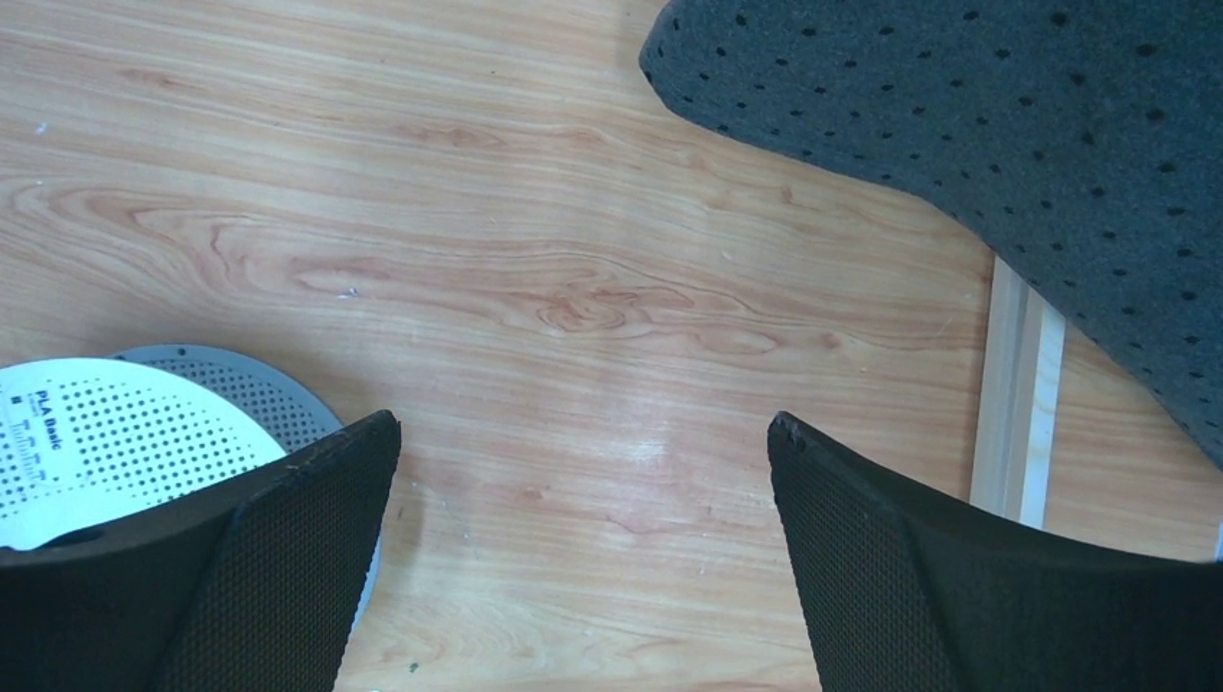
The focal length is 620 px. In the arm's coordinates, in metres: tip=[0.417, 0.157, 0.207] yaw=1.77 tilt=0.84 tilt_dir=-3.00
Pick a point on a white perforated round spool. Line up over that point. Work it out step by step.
White perforated round spool: at (120, 438)
Where the gripper would land: (574, 368)
Offset right in the image: about -0.188 m
Offset up in the image: about -0.022 m
Image right, in the arm's axes = (cos(yaw), sin(yaw)) = (cos(1.77), sin(1.77)) = (-0.198, 0.980)
Image up, in the arm's axes = (-sin(yaw), cos(yaw)) = (-0.980, -0.198)
Move = offset right * image right + offset up * image up = -0.188 * (-0.198, 0.980) + (-0.022) * (-0.980, -0.198) = (0.059, -0.180) m
New position = tip + move = (0.417, 0.157) + (0.059, -0.180) = (0.476, -0.023) m
Length of the move = sqrt(0.059^2 + (-0.180)^2) = 0.189 m
Lined up before the move (within 0.02 m)? 0.189 >= 0.02, so no
